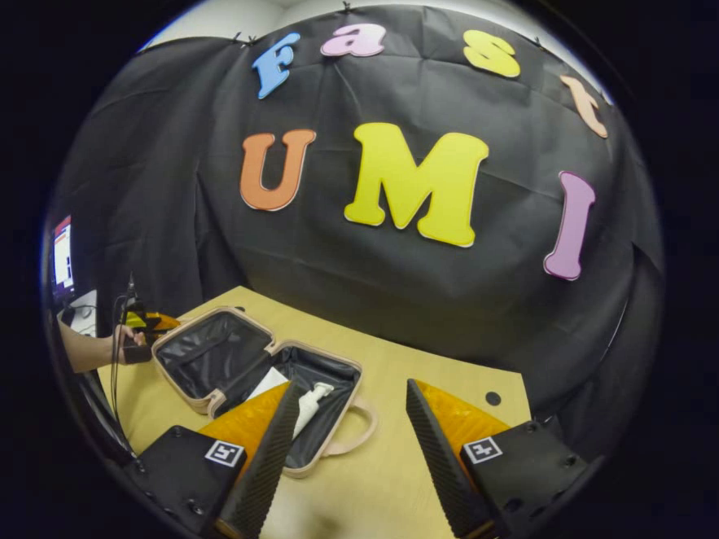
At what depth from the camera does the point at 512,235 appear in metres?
0.637

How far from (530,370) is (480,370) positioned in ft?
0.639

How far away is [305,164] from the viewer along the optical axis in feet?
2.708

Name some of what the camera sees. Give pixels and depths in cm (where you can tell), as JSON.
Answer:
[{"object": "pale wooden table", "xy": [392, 470], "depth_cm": 36.7}, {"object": "lit monitor", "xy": [62, 255]}, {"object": "open suitcase", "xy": [253, 373]}, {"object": "white bottle", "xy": [311, 400]}]

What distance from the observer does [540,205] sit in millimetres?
580

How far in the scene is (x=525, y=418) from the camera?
0.513 m

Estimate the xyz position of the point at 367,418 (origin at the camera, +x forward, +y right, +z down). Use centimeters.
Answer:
(50.3, 2.3, 37.0)

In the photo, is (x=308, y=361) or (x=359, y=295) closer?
(x=308, y=361)

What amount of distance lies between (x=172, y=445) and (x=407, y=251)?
758mm

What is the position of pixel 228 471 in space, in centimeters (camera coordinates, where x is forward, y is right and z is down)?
(5.1, -4.0, 6.9)

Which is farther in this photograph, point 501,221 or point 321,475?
point 501,221

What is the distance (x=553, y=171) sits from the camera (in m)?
0.538

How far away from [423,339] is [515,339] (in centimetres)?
30.7

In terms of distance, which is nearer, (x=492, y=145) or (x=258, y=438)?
(x=258, y=438)

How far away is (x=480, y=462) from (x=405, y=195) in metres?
0.752

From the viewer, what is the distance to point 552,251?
595 millimetres

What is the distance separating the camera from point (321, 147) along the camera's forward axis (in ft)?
2.587

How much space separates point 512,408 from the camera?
55.7cm
